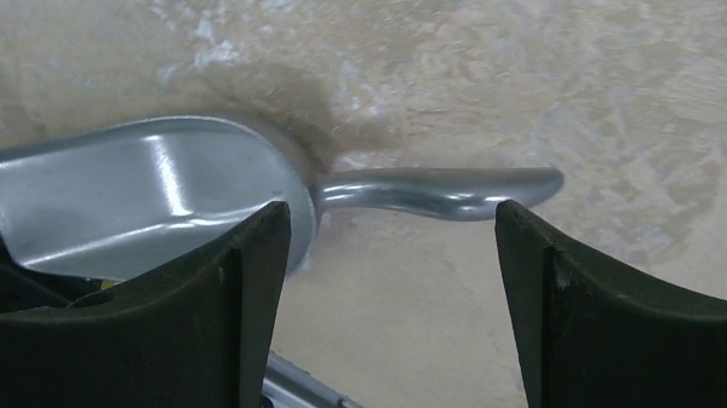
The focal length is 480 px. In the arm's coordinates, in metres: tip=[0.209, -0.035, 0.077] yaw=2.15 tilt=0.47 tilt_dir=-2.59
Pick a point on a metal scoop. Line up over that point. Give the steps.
Metal scoop: at (109, 204)
Spot straight below the gripper: (391, 130)
Gap right in the picture ≈ -0.117 m
Gap up in the picture ≈ -0.019 m
Picture right, in the arm's axes = (cos(yaw), sin(yaw)) = (cos(2.15), sin(2.15)) = (-0.547, 0.837)
Picture up, in the arm's axes = (-sin(yaw), cos(yaw)) = (-0.837, -0.547)
Move = gap right · picture right + gap up · picture up = -0.117 · (-0.547, 0.837) + (-0.019) · (-0.837, -0.547) = (0.080, -0.088) m
Target = tip + move = (0.209, -0.035) + (0.080, -0.088) = (0.289, -0.123) m
Distance to move = √(0.080² + (-0.088)²) = 0.119 m
Lined up before moving (within 0.02 m)? 0.119 ≥ 0.02, so no
